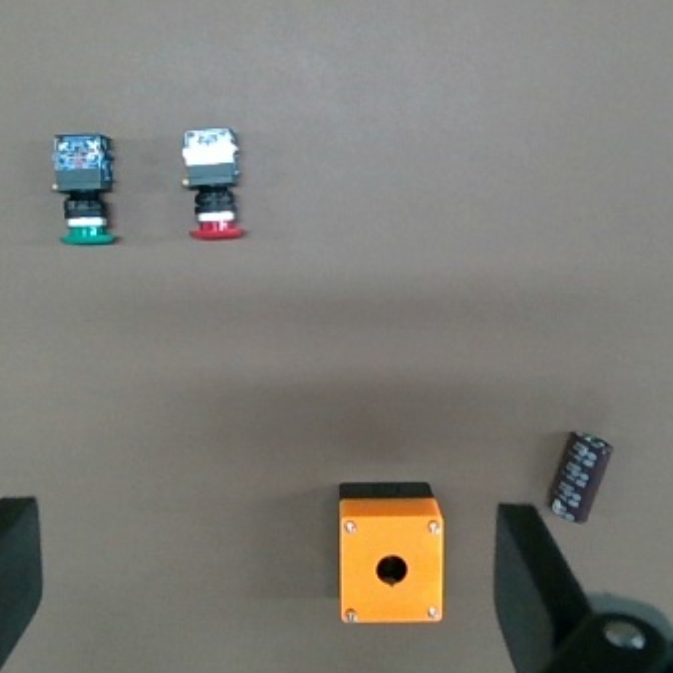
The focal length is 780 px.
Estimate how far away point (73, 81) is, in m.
0.576
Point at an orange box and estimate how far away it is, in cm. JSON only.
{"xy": [390, 519], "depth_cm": 54.7}
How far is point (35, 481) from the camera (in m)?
0.603
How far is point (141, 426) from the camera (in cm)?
60.0
